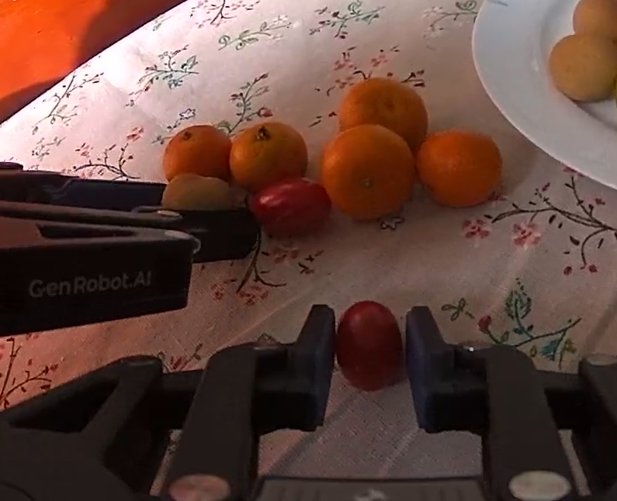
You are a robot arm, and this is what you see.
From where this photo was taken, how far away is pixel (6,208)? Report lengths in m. about 0.136 m
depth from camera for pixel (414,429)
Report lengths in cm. about 15.4 cm
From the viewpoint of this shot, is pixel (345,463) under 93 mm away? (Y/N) N
